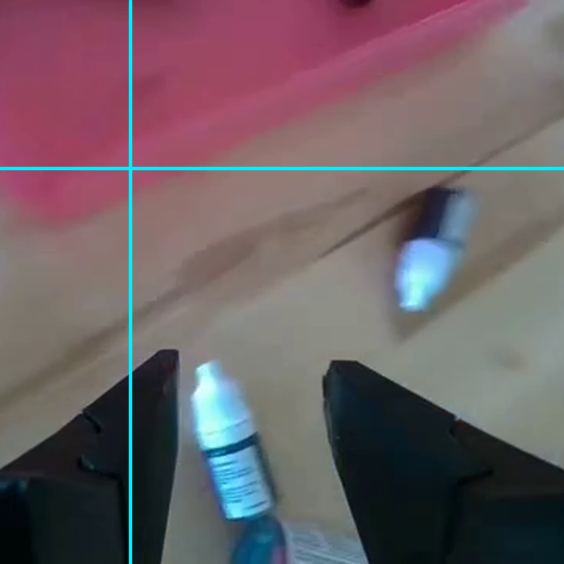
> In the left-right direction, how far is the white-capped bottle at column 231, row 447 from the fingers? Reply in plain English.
It's 0.004 m left.
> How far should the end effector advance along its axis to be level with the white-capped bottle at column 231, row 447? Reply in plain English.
Something like 0.034 m.
